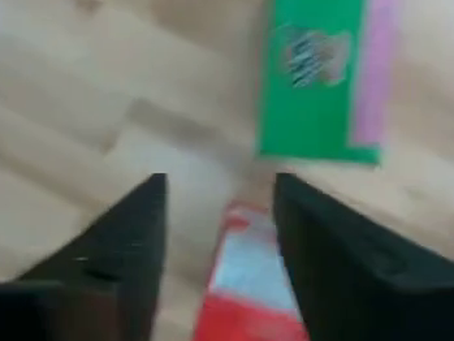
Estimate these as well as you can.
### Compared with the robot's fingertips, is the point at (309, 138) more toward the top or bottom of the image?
Top

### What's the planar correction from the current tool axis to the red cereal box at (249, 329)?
Right by 11 mm and down by 71 mm

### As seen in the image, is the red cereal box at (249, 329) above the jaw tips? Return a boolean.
False

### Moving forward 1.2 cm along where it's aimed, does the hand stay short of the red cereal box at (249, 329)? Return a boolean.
True

